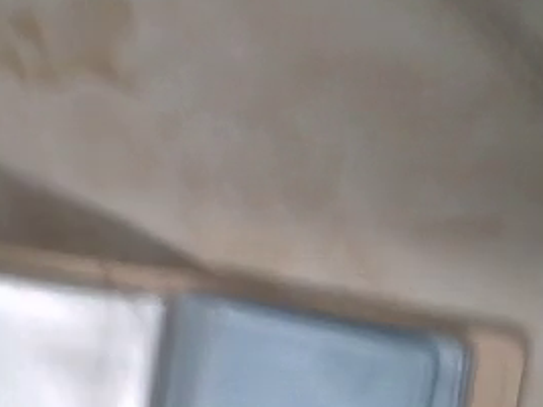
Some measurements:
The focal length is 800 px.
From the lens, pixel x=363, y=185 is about 187mm away.
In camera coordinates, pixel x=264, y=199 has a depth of 195mm.
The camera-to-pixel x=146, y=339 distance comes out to 204mm.
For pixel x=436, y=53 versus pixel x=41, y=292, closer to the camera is pixel x=436, y=53.
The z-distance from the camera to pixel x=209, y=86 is 202mm.
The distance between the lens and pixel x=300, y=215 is 192mm.
